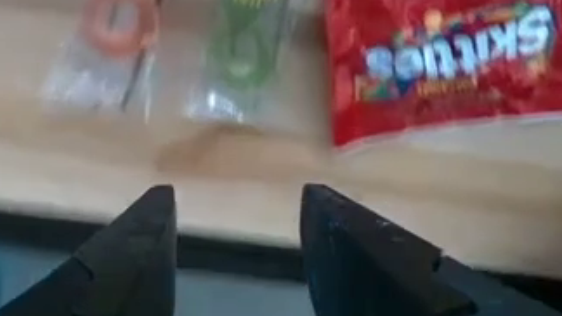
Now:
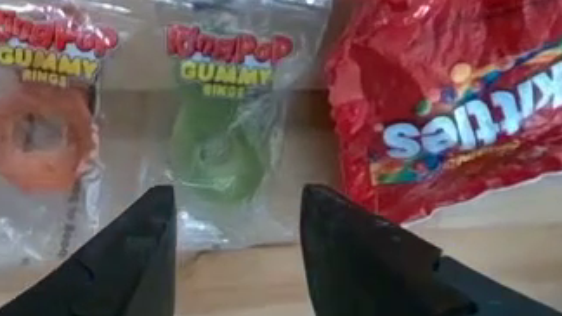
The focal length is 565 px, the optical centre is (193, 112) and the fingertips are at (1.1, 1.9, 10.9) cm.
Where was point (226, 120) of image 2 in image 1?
[248, 22]
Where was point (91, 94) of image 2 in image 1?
out of view
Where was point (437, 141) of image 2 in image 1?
[408, 69]
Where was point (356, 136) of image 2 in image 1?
[345, 54]
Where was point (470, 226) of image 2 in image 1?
[438, 151]
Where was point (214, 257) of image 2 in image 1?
[232, 133]
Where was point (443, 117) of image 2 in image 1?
[413, 49]
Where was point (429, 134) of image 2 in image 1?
[401, 62]
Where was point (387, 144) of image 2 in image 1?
[368, 64]
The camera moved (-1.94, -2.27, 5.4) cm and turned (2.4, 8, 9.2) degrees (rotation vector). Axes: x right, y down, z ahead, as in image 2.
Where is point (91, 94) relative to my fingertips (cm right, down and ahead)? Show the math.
Same point in image 1: out of view, so can't triangulate
Depth by eye ≈ 12.8 cm
Right of the camera = (x - centre x) × depth / focal length = (91 - 193) × 12.8 / 565 = -2.3 cm
Down from the camera = (y - centre y) × depth / focal length = (94 - 112) × 12.8 / 565 = -0.4 cm
Offset = (right, down, depth) - fingertips = (-2.3, -0.4, 12.8) - (1.1, 1.9, 10.9) = (-3.4, -2.3, 1.9) cm
Is that point where the fingertips would close? no
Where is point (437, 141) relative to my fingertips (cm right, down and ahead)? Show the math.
Same point in image 1: (408, 69)
Lens distortion: small
Without the rotation = (408, 69) rotated by (-2.4, -8, -9.2) degrees = (314, 68)
Parallax in x = 314 - 437 = -123 px
Pixels from centre = 314 - 193 = 121 px
Depth = (focal length × move right - pixels from centre × move ahead) / parallax = (565 × (-1.94) - 121 × 5.4) / (-123) = (-1096.1 - 653.4) / (-123) = -1749.5 / (-123) = 14.2 cm
Right of the camera = (x - centre x) × depth / focal length = (437 - 193) × 14.2 / 565 = 6.1 cm
Down from the camera = (y - centre y) × depth / focal length = (141 - 112) × 14.2 / 565 = 0.7 cm
Offset = (right, down, depth) - fingertips = (6.1, 0.7, 14.2) - (1.1, 1.9, 10.9) = (5.0, -1.2, 3.3) cm
Is that point where the fingertips would close? no
